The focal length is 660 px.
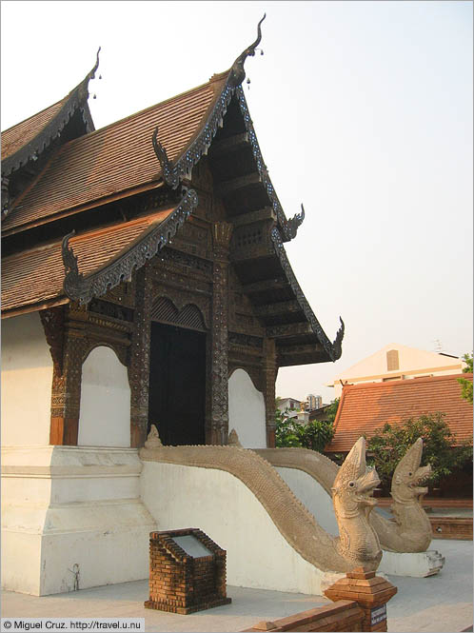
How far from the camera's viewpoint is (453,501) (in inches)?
664

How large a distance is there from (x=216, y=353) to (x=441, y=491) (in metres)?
10.6

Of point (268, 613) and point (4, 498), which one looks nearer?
point (268, 613)

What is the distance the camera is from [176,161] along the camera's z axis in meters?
8.04

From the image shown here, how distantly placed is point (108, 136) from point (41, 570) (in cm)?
693

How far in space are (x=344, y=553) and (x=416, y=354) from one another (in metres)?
28.4

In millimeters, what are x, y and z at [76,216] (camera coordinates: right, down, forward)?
(-2198, -1370, 9070)

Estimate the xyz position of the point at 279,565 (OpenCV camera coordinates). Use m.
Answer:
(0.43, 2.55, 6.75)

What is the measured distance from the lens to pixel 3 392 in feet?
26.4

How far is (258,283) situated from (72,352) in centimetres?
358

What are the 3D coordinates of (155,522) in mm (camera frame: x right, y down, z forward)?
(-967, 2442, 7859)

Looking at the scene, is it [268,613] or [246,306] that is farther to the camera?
[246,306]

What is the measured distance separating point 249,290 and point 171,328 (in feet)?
4.44

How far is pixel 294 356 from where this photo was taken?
11.0 metres

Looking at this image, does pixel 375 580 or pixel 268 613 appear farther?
pixel 268 613

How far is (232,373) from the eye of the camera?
10164mm

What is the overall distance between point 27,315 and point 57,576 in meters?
3.05

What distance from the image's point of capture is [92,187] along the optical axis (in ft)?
30.3

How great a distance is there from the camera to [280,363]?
11117 millimetres

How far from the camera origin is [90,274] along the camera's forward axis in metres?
6.73

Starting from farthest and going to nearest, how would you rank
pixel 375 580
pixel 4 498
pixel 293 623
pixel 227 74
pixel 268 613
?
pixel 227 74, pixel 4 498, pixel 268 613, pixel 375 580, pixel 293 623

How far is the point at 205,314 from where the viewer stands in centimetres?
953

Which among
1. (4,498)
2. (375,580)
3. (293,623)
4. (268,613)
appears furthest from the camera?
(4,498)
